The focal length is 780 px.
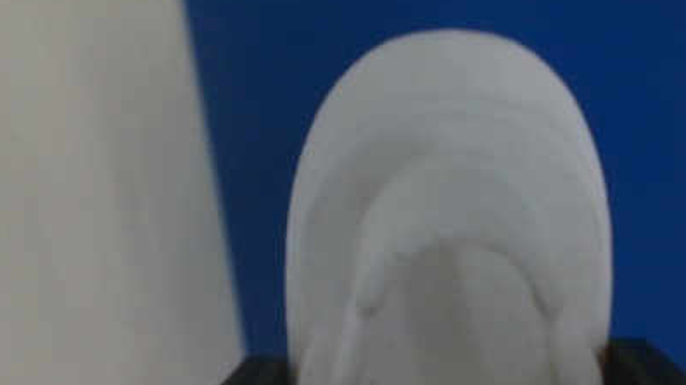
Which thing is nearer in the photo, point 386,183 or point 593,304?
point 386,183

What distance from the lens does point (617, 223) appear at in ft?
0.496

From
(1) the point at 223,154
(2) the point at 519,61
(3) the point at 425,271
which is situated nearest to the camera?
(3) the point at 425,271

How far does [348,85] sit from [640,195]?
0.200ft

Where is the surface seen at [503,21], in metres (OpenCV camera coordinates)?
(0.030, -0.032, 0.144)

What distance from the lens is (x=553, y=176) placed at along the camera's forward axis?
127 millimetres

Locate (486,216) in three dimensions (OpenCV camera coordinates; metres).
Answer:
(0.020, 0.003, 0.109)

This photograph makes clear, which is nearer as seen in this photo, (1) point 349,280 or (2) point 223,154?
(1) point 349,280

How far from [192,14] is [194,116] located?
2.0 cm

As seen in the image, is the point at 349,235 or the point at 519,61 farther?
the point at 519,61

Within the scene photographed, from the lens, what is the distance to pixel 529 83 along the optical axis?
139 mm

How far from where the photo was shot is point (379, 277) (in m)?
0.106

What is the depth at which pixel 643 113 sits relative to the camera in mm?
143

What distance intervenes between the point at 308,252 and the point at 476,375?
3.2 cm

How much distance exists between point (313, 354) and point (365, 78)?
5.7 centimetres

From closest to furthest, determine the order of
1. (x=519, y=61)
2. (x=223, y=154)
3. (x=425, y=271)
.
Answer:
1. (x=425, y=271)
2. (x=519, y=61)
3. (x=223, y=154)

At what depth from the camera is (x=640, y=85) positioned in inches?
5.58

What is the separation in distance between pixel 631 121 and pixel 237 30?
78mm

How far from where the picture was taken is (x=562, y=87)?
0.146m

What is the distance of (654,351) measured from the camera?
0.347 feet

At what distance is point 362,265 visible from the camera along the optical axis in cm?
10.9

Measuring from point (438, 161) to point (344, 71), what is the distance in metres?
0.046

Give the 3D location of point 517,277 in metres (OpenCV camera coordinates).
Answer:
(0.024, 0.012, 0.106)
